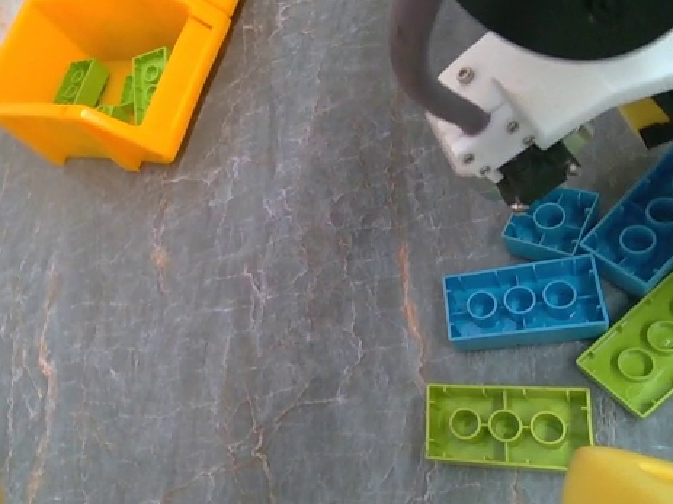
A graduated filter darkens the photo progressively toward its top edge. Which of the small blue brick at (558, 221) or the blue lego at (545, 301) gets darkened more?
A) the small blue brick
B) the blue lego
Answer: A)
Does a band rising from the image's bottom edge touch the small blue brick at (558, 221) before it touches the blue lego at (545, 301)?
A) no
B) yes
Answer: A)
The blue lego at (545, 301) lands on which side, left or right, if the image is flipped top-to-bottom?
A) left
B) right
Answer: B)
